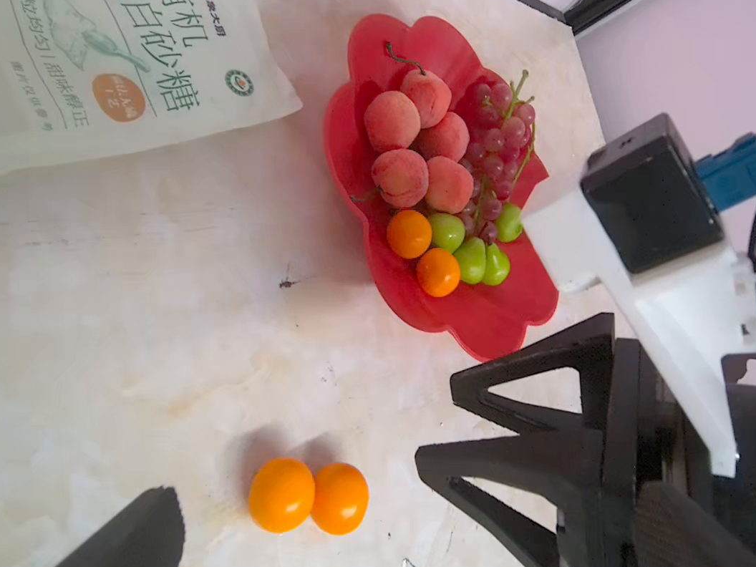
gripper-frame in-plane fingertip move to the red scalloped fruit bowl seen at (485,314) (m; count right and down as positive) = (+0.066, +0.124)
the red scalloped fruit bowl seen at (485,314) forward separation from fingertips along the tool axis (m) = 0.244
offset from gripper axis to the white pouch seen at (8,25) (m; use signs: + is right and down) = (-0.173, -0.072)
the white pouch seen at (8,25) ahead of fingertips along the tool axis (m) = 0.171
